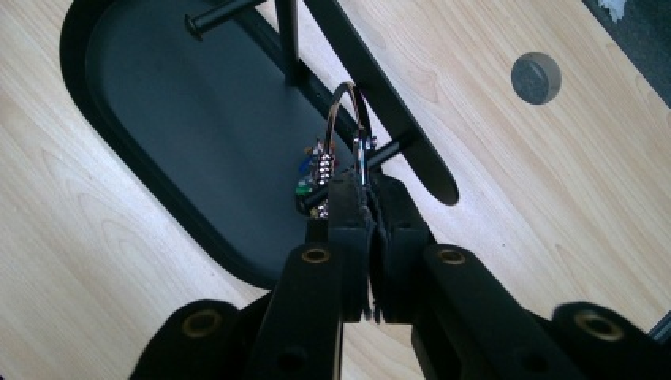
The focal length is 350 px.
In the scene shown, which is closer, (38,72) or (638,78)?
(38,72)

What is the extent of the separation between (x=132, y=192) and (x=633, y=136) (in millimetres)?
463

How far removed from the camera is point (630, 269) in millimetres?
325

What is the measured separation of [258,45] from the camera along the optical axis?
0.976 ft

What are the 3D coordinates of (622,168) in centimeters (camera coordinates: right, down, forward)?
(27.6, -2.0, 32.7)

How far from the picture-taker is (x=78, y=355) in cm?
28.1

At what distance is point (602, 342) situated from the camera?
0.051 meters

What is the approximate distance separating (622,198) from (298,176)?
30.9cm

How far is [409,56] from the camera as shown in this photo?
313 millimetres

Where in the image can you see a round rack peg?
(388,149)

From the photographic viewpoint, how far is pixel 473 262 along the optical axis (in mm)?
72

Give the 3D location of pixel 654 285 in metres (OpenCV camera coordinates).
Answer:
(0.305, 0.092, 0.327)

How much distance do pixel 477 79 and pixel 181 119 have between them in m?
0.267

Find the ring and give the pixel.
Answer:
(358, 111)

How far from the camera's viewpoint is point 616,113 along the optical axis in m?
0.328

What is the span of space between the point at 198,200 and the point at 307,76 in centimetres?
14.0

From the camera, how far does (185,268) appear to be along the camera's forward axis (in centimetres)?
28.9

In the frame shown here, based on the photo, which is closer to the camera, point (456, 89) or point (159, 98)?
point (159, 98)
